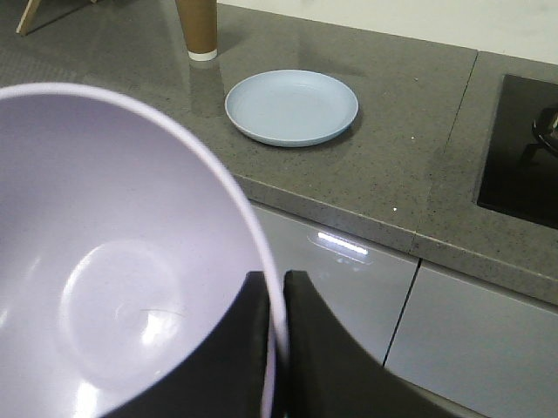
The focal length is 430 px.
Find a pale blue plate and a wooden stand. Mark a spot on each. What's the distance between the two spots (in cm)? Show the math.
Pale blue plate: at (283, 108), depth ≈ 75.2 cm
Wooden stand: at (28, 17), depth ≈ 97.8 cm
Offset across the image ≈ 62.7 cm
Depth offset = 97.8 - 75.2 = 22.6 cm
Total distance = sqrt(offset across the image^2 + depth offset^2) = sqrt(62.7^2 + 22.6^2) = 66.6 cm
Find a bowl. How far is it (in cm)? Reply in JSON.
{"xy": [132, 239], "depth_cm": 16.1}
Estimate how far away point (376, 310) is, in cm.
69.4
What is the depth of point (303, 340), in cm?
8.2
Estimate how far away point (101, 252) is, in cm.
16.2
